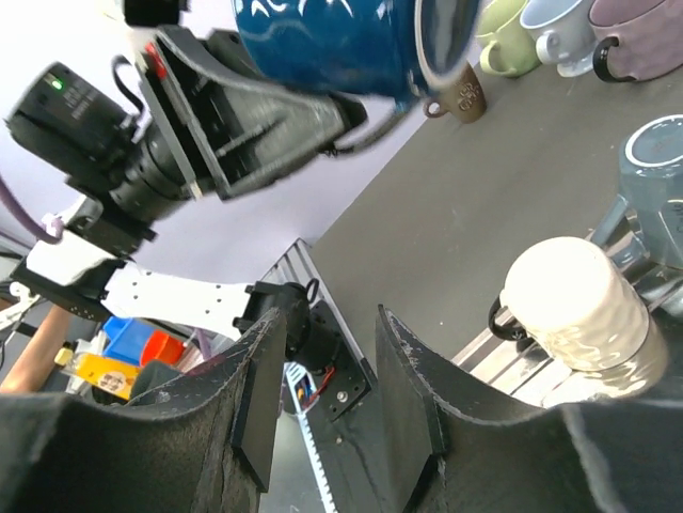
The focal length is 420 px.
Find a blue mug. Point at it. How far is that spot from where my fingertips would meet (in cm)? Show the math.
Where the fingertips would meet: pixel (330, 317), depth ≈ 14.9 cm
Blue mug: pixel (399, 50), depth ≈ 16.8 cm
Forward = object depth - fingertip depth = 16.8 - 14.9 = 1.9 cm
Right of the fingertips ≈ 2.7 cm
Down from the fingertips ≈ -10.5 cm
Total distance = √(forward² + right² + down²) = √(1.9² + 2.7² + (-10.5)²) = 11.0 cm
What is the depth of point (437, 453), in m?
0.061
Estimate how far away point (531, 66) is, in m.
0.608
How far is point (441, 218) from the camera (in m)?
0.590
